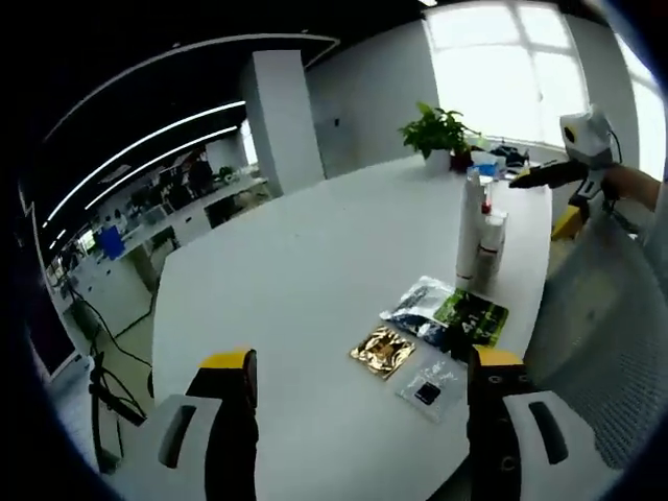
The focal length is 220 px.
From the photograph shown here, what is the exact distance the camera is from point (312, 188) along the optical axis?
114.0 cm

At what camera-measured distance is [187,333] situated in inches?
12.78

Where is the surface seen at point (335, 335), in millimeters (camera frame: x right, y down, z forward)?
(-28, 110, 294)

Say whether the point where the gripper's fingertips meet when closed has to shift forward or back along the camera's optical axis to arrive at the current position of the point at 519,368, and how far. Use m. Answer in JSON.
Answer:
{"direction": "back", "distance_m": 0.055}

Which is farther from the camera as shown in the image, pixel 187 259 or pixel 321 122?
pixel 321 122

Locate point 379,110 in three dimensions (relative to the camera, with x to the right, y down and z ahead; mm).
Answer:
(306, -1911, 2418)

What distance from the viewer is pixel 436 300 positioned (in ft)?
1.02

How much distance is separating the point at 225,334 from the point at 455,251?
0.46 meters

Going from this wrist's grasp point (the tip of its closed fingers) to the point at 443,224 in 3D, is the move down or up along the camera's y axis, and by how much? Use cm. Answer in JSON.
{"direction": "up", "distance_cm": 13.0}

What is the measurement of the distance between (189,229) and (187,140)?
353.8 centimetres

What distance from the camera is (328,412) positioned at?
0.20 metres

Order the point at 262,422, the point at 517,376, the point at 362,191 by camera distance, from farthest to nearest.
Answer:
the point at 362,191 → the point at 262,422 → the point at 517,376

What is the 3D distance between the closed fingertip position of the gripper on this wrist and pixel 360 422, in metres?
0.13

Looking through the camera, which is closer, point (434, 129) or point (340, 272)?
point (340, 272)

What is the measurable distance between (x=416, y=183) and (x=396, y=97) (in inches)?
82.28

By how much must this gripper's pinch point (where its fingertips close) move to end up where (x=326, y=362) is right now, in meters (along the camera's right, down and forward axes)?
(-0.035, 0.084, 0.133)

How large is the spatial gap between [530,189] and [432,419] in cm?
95.3

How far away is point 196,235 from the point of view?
5.828ft

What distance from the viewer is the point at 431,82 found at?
181.1 centimetres

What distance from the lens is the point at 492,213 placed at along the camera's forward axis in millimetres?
270

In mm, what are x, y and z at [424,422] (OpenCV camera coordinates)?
(69, 167, 170)

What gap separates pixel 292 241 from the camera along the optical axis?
585mm

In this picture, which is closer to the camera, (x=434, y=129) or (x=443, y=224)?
(x=443, y=224)

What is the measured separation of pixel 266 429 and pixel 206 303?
0.34 m

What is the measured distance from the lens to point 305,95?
2301 mm

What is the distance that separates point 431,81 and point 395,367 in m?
2.74

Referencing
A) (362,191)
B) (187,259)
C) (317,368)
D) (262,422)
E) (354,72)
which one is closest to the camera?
(262,422)
